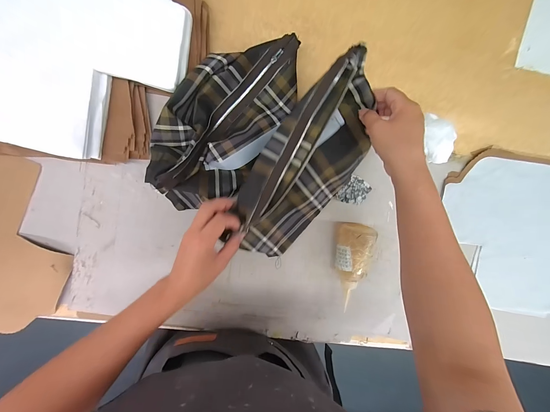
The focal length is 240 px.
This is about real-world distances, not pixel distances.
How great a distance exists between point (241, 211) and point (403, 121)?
0.767 feet

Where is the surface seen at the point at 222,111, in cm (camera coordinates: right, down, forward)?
(-8.8, -15.8, 39.1)

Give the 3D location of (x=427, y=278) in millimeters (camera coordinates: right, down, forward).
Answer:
(173, 82, 267)

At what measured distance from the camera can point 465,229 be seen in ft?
1.605

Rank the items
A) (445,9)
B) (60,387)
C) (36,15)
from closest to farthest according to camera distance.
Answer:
(60,387) < (36,15) < (445,9)

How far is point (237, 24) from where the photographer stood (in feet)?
1.297

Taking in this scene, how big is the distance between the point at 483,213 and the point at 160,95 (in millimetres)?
661

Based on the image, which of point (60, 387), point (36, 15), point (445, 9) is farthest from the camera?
point (445, 9)

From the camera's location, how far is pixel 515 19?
422 millimetres

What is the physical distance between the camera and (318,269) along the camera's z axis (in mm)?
457

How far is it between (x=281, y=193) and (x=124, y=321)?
0.833ft

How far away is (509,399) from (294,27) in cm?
55.2

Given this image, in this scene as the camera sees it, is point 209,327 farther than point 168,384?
Yes

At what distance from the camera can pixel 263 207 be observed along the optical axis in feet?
1.117

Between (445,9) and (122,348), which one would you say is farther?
(445,9)

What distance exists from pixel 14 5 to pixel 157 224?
0.356m

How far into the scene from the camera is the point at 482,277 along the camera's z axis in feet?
1.603

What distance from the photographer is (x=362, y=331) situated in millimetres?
483

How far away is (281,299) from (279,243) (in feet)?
0.383

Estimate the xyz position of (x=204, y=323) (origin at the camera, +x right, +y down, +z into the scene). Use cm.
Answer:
(-13.8, 22.9, 45.9)

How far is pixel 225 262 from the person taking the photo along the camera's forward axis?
1.062ft

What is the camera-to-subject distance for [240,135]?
14.83 inches

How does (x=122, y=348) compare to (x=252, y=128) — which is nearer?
(x=122, y=348)
